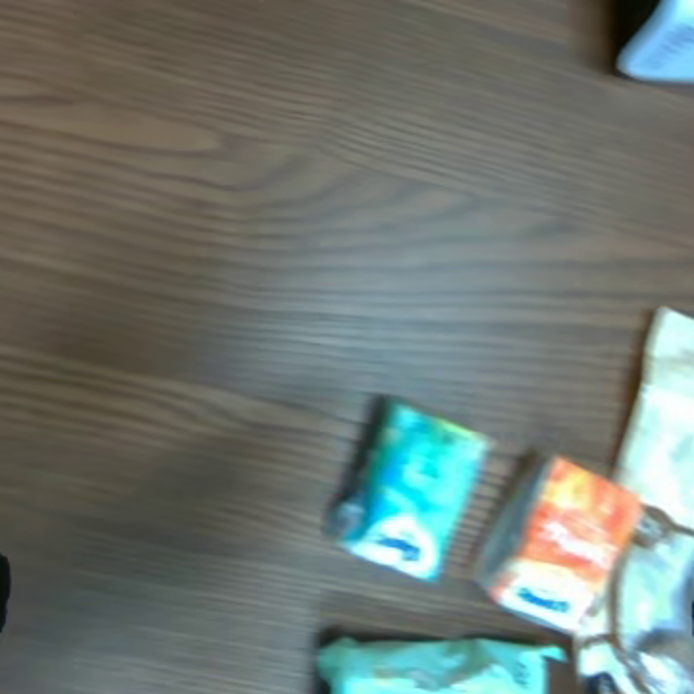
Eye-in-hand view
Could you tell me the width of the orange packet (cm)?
around 5.6 cm
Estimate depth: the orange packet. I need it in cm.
around 29.1 cm
